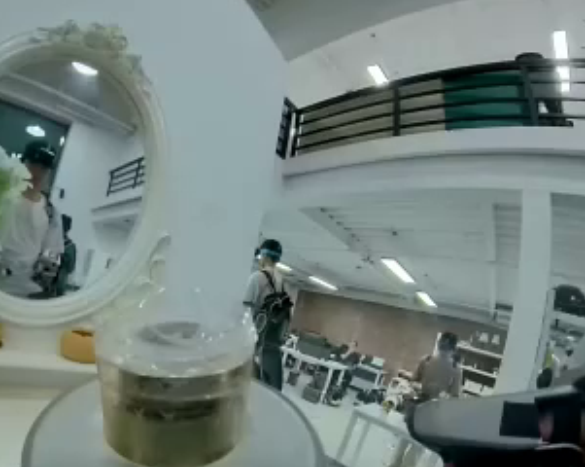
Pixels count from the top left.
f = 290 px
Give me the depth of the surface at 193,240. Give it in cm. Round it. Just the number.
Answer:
79
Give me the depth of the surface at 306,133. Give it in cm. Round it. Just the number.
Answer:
371
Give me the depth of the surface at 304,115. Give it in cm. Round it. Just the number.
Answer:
383
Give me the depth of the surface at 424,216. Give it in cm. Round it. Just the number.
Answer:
351
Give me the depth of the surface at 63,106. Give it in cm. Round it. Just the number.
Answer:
53
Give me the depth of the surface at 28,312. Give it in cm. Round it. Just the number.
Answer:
39
